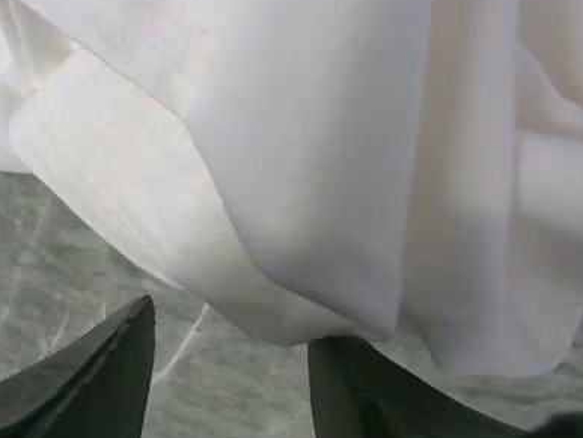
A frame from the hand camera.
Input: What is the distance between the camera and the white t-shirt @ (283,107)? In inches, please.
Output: Maybe 3.7 in.
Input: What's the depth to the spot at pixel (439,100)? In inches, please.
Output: Depth: 4.1 in.
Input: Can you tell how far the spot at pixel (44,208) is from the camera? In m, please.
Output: 0.235 m, roughly.
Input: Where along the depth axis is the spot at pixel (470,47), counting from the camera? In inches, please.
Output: 4.0 in.
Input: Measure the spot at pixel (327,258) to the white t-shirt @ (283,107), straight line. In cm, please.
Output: Looks like 2.8 cm.
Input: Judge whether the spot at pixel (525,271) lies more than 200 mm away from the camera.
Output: no
